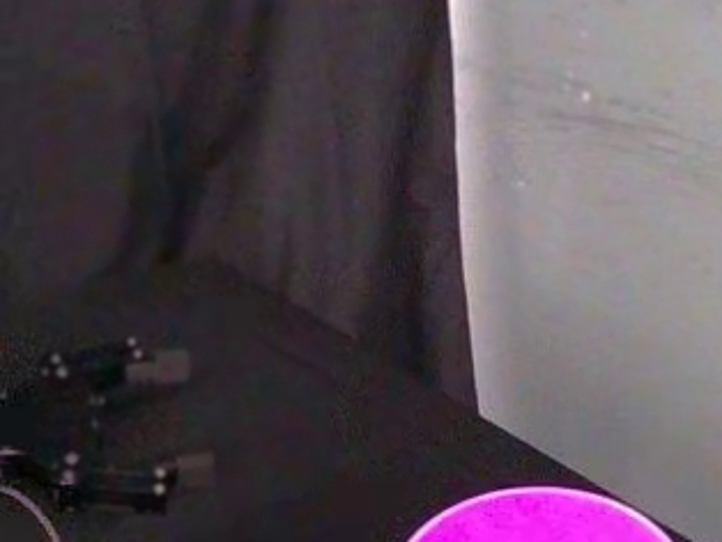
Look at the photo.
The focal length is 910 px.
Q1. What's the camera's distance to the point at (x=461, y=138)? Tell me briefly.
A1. Roughly 41.7 inches.

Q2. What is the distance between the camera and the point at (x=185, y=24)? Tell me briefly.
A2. 36.0 inches, roughly.

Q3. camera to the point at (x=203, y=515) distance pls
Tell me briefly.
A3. 23.3 inches.

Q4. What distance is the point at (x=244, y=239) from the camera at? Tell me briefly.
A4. Around 40.5 inches.

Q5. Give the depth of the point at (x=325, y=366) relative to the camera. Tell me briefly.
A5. Its depth is about 30.2 inches.

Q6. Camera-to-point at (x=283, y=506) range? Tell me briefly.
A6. About 23.5 inches from the camera.

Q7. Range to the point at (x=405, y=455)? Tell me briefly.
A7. Roughly 25.1 inches from the viewpoint.

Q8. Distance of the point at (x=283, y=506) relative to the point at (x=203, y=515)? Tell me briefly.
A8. Close to 2.0 inches.

